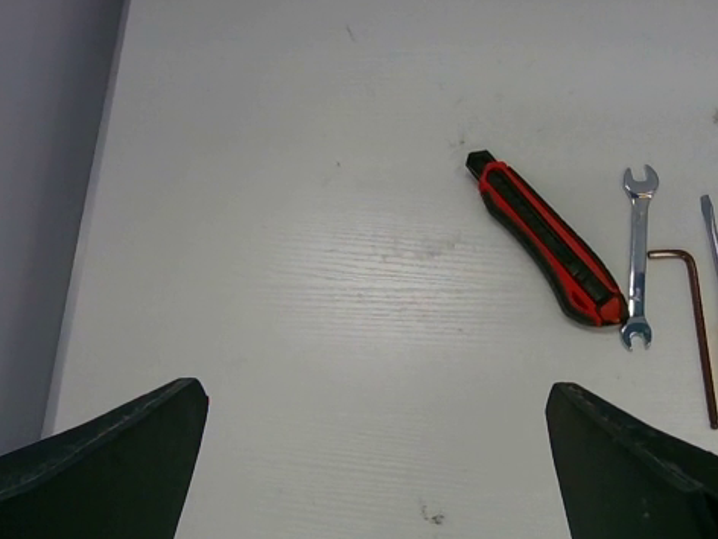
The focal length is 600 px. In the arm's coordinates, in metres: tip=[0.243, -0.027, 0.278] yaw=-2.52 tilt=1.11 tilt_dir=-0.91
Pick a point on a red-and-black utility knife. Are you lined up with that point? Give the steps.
Red-and-black utility knife: at (589, 294)
Going straight down, the gripper lands at: (413, 439)
Offset right in the picture ≈ 0.119 m
Offset up in the picture ≈ 0.096 m
Picture right, in the arm's axes = (cos(yaw), sin(yaw)) = (cos(-2.52), sin(-2.52)) = (-0.813, -0.582)
Picture up, in the arm's axes = (-sin(yaw), cos(yaw)) = (0.582, -0.813)
Move = offset right * picture right + offset up * picture up = 0.119 * (-0.813, -0.582) + 0.096 * (0.582, -0.813) = (-0.041, -0.147) m
Target = tip + move = (0.243, -0.027) + (-0.041, -0.147) = (0.202, -0.174) m
Length of the move = sqrt((-0.041)^2 + (-0.147)^2) = 0.153 m
Lined up (within 0.02 m)? 0.153 >= 0.02, so no
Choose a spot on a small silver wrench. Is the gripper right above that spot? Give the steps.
Small silver wrench: at (639, 191)
Going straight down, the gripper lands at: (413, 439)
Offset right in the picture ≈ 0.164 m
Offset up in the picture ≈ 0.177 m
Picture right, in the arm's axes = (cos(yaw), sin(yaw)) = (cos(-2.52), sin(-2.52)) = (-0.813, -0.582)
Picture up, in the arm's axes = (-sin(yaw), cos(yaw)) = (0.582, -0.813)
Move = offset right * picture right + offset up * picture up = 0.164 * (-0.813, -0.582) + 0.177 * (0.582, -0.813) = (-0.030, -0.239) m
Target = tip + move = (0.243, -0.027) + (-0.030, -0.239) = (0.213, -0.266) m
Length of the move = sqrt((-0.030)^2 + (-0.239)^2) = 0.241 m
Lined up (within 0.02 m)? 0.241 >= 0.02, so no
